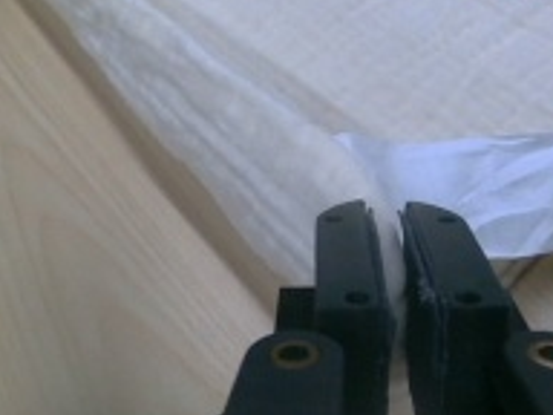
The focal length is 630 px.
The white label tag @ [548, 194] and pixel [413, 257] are 7.4 cm apart.
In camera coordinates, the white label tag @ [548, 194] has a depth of 14.8 cm.
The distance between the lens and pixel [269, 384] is 6.5 cm.
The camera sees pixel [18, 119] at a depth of 22.7 cm.
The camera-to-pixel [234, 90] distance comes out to 17.9 cm.
